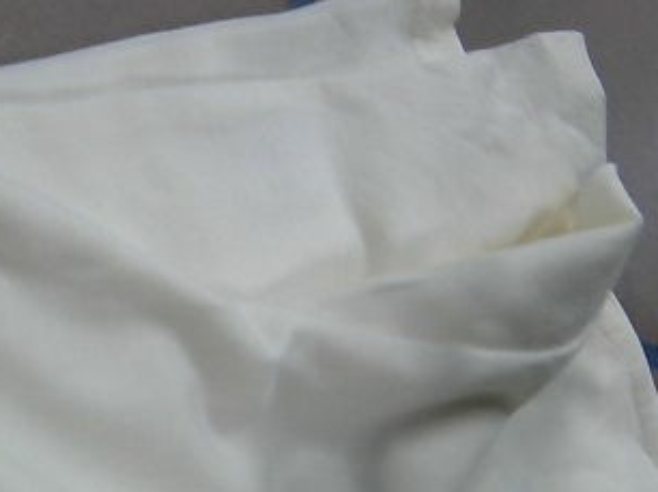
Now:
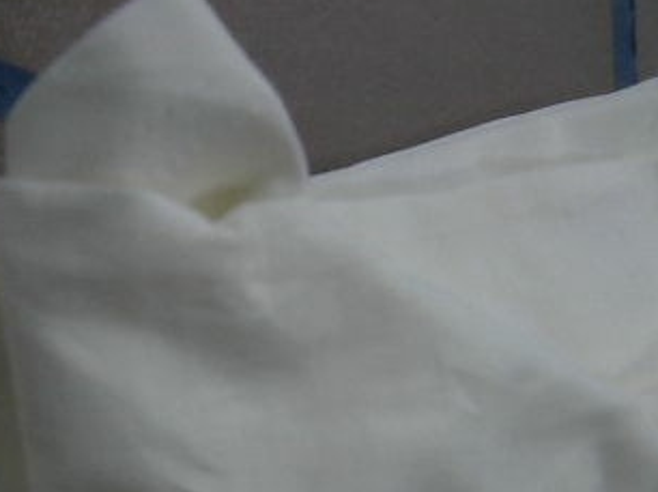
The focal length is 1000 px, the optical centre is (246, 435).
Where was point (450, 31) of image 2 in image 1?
out of view
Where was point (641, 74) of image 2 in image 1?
out of view
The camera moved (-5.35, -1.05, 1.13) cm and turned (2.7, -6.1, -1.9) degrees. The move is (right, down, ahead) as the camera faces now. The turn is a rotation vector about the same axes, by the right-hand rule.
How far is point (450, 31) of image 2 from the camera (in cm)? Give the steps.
Same point in image 1: out of view, so can't triangulate
Depth by eye: about 22.4 cm
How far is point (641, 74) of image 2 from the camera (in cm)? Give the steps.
Same point in image 1: out of view, so can't triangulate
Depth by eye: about 26.9 cm
